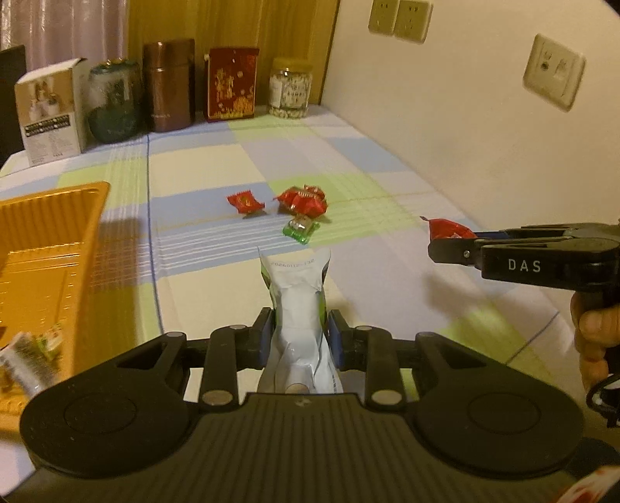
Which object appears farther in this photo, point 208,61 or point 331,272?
point 208,61

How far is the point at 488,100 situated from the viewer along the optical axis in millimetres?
343

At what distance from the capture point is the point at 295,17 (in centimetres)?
54.8

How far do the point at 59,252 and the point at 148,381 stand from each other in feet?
1.062

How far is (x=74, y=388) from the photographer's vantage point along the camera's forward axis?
0.050m

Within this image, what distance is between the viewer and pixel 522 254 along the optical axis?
0.387 ft

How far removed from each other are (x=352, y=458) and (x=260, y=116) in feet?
2.236

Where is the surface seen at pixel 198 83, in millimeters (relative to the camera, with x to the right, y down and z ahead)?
(-235, -366, 555)

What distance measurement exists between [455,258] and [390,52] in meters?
0.519

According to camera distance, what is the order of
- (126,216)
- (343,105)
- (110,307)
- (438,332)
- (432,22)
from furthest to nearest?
1. (343,105)
2. (432,22)
3. (126,216)
4. (438,332)
5. (110,307)

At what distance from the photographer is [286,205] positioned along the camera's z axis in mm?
360

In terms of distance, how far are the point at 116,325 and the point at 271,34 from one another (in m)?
0.679

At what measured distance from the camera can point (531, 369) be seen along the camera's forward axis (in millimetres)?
229

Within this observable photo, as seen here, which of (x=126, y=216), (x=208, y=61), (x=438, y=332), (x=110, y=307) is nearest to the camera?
(x=110, y=307)

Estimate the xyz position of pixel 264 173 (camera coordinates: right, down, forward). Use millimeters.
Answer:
(-59, -110, 436)

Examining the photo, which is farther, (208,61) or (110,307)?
(208,61)

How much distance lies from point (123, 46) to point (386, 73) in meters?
0.572

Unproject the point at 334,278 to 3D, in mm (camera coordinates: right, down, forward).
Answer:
(34, 35, 300)

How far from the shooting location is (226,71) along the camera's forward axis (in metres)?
0.501

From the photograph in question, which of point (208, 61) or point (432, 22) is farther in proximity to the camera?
point (208, 61)

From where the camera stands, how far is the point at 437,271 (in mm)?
329

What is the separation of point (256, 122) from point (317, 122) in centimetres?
14.5

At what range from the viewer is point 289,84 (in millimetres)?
580
